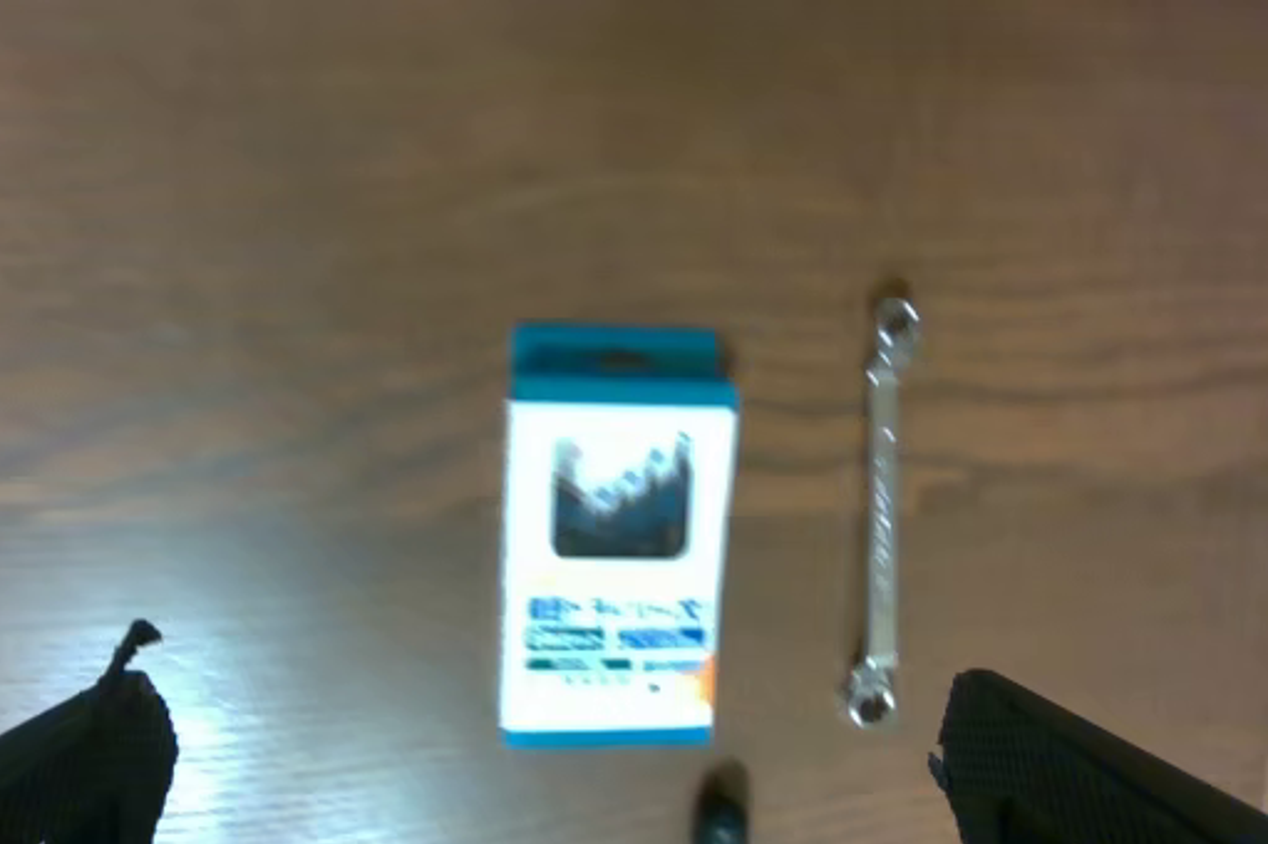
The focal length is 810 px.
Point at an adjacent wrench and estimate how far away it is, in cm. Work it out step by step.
Position in the image: (872, 703)
Opposite edges: (868, 726), (895, 298)
Size in pixels = sqrt((895 - 868)^2 + (726 - 298)^2) = 429 px
Real size: about 16.8 cm
Distance from the camera = focal length * real size / size in pixels = 810 * 16.8 / 429 = 31.7 cm
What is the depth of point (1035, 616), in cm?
32.7
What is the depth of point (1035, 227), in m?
0.303
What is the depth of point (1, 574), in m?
0.275
